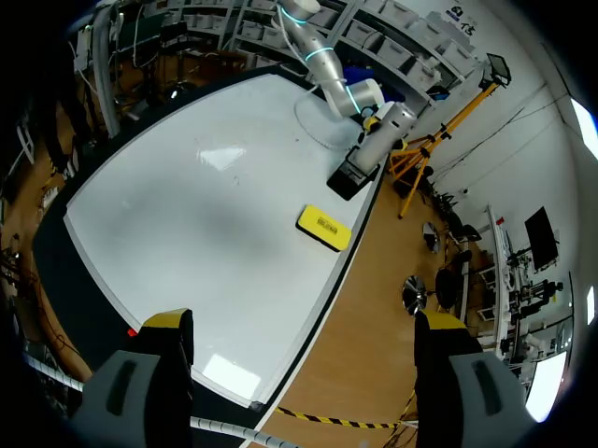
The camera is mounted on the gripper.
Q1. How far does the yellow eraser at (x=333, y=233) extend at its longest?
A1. About 109 mm.

